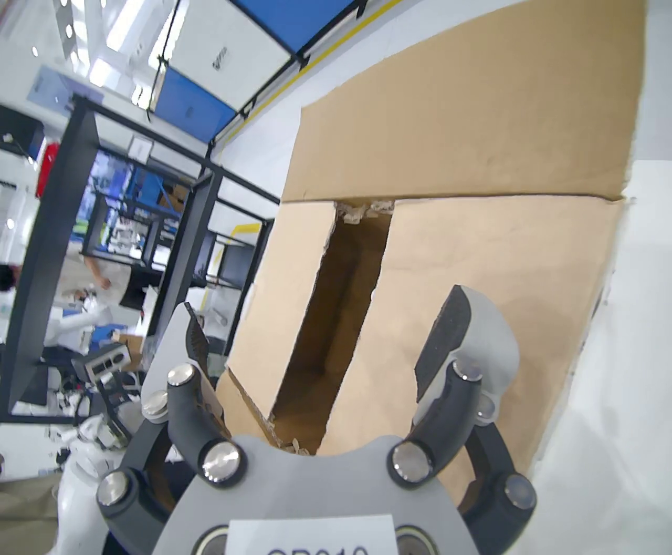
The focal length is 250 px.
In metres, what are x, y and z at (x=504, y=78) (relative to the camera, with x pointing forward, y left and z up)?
(0.140, -0.105, 0.121)

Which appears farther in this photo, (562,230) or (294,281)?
(294,281)

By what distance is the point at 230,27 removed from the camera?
6.289 feet

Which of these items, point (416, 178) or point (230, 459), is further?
point (416, 178)

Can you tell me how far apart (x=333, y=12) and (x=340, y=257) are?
234.7 centimetres

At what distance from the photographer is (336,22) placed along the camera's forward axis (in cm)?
179.2

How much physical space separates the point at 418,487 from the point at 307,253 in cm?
22.1

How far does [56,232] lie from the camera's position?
2.121 feet

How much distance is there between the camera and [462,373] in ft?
0.222

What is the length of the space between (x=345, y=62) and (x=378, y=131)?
208.4 cm

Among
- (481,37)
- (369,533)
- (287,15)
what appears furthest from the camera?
(287,15)

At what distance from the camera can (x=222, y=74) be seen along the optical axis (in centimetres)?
237.7

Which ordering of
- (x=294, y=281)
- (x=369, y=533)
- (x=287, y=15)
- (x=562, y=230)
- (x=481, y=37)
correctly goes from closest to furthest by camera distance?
(x=369, y=533)
(x=562, y=230)
(x=481, y=37)
(x=294, y=281)
(x=287, y=15)

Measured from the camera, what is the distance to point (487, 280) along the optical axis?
0.135 m

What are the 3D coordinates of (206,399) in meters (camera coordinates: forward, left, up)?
(0.078, 0.038, -0.037)

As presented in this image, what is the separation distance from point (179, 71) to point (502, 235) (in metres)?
3.421

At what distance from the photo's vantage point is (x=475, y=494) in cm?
7.0

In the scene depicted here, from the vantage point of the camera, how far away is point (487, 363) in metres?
0.073

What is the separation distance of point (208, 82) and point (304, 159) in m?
3.127

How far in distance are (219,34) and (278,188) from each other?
58.63 inches

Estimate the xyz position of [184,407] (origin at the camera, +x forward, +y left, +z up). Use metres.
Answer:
(0.073, 0.041, -0.037)

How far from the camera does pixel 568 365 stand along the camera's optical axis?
0.343ft

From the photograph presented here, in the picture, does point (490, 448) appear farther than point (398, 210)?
No
